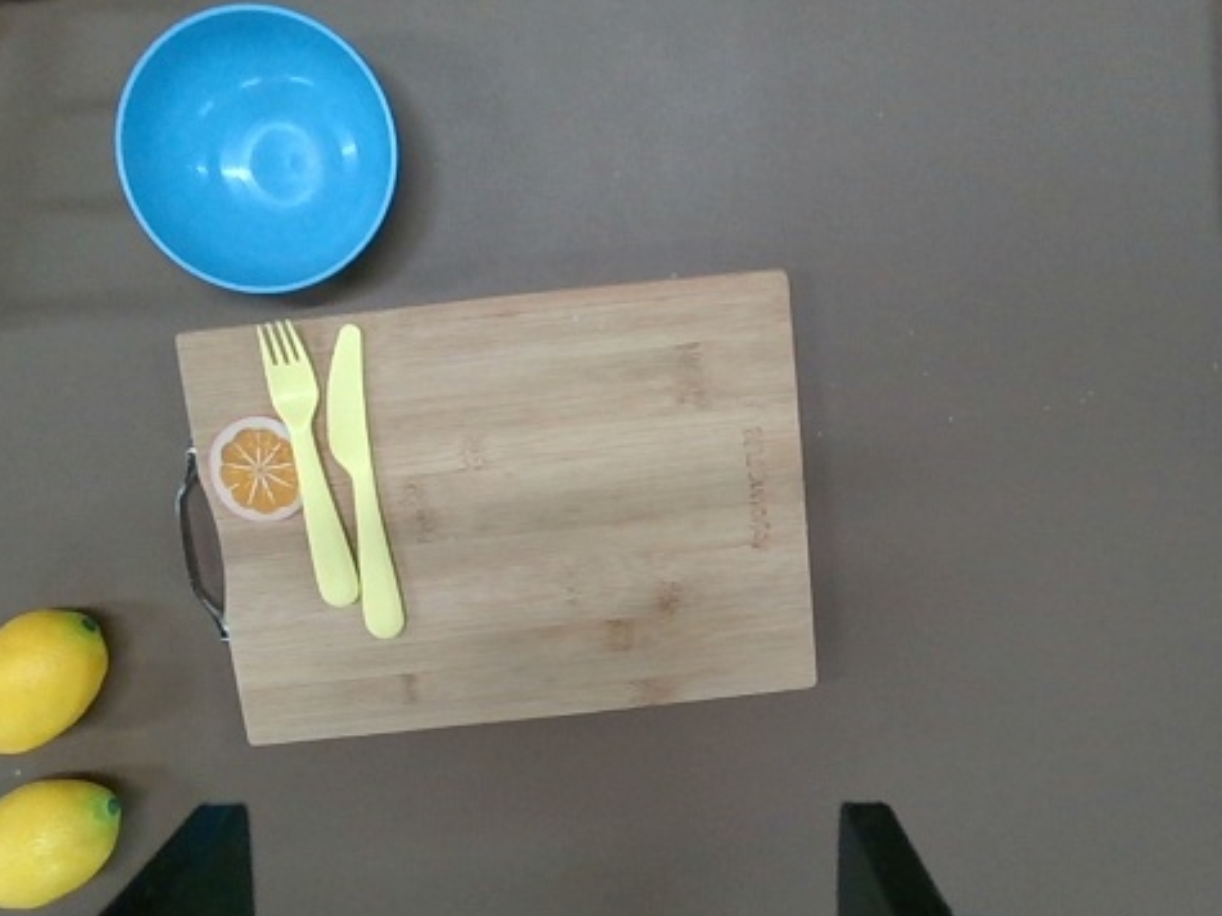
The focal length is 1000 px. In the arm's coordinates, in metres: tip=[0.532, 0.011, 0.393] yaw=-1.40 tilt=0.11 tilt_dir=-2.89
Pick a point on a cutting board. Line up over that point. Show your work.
Cutting board: pixel (587, 451)
Where the gripper would land: (584, 421)
Error right in the picture ≈ 0.001 m
Error up in the picture ≈ -0.016 m
Picture right, in the arm's axes = (cos(yaw), sin(yaw)) = (cos(-1.40), sin(-1.40)) = (0.170, -0.985)
Picture up, in the arm's axes = (-sin(yaw), cos(yaw)) = (0.985, 0.170)
Move = error right × picture right + error up × picture up = 0.001 × (0.170, -0.985) + (-0.016) × (0.985, 0.170) = (-0.016, -0.004) m
Target = tip + move = (0.532, 0.011) + (-0.016, -0.004) = (0.516, 0.007) m
Length of the move = √((-0.016)² + (-0.004)²) = 0.016 m
Already lined up (within 0.02 m)? 0.016 < 0.02, so yes
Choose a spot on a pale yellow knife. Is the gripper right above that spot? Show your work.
Pale yellow knife: pixel (348, 400)
Where the gripper would land: (584, 421)
Error right in the picture ≈ -0.126 m
Error up in the picture ≈ 0.016 m
Picture right, in the arm's axes = (cos(yaw), sin(yaw)) = (cos(-1.40), sin(-1.40)) = (0.170, -0.985)
Picture up, in the arm's axes = (-sin(yaw), cos(yaw)) = (0.985, 0.170)
Move = error right × picture right + error up × picture up = -0.126 × (0.170, -0.985) + 0.016 × (0.985, 0.170) = (-0.006, 0.127) m
Target = tip + move = (0.532, 0.011) + (-0.006, 0.127) = (0.526, 0.138) m
Length of the move = √((-0.006)² + 0.127²) = 0.127 m
Lined up (within 0.02 m)? 0.127 ≥ 0.02, so no
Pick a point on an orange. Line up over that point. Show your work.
Orange: pixel (255, 477)
Where the gripper would land: (584, 421)
Error right in the picture ≈ -0.179 m
Error up in the picture ≈ -0.025 m
Picture right, in the arm's axes = (cos(yaw), sin(yaw)) = (cos(-1.40), sin(-1.40)) = (0.170, -0.985)
Picture up, in the arm's axes = (-sin(yaw), cos(yaw)) = (0.985, 0.170)
Move = error right × picture right + error up × picture up = -0.179 × (0.170, -0.985) + (-0.025) × (0.985, 0.170) = (-0.055, 0.172) m
Target = tip + move = (0.532, 0.011) + (-0.055, 0.172) = (0.477, 0.183) m
Length of the move = √((-0.055)² + 0.172²) = 0.181 m
Already lined up (within 0.02 m)? 0.181 ≥ 0.02, so no
